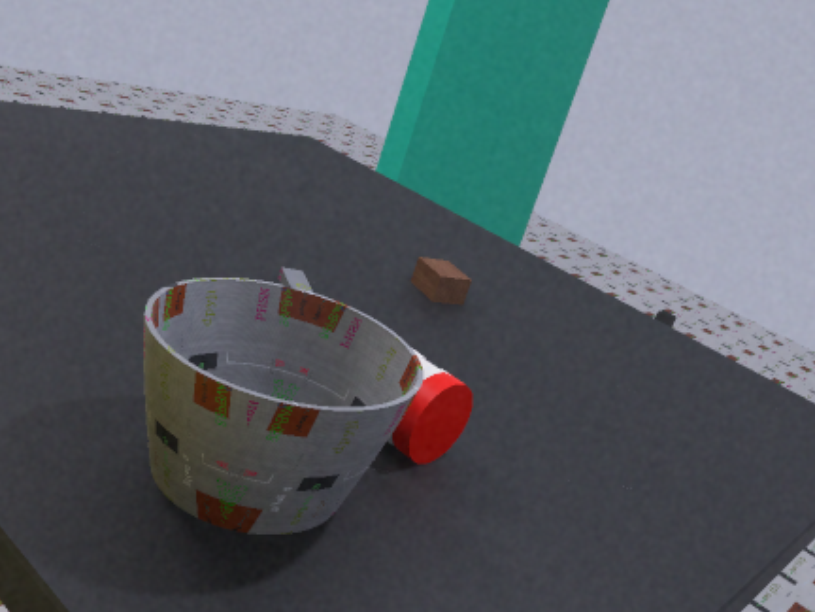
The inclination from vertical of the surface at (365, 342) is 11 degrees.
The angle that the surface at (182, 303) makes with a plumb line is 10 degrees.
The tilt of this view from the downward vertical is 71 degrees.
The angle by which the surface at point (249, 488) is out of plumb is 15 degrees.
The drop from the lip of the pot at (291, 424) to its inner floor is 0.082 m.
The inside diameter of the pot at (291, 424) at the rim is 0.142 m.
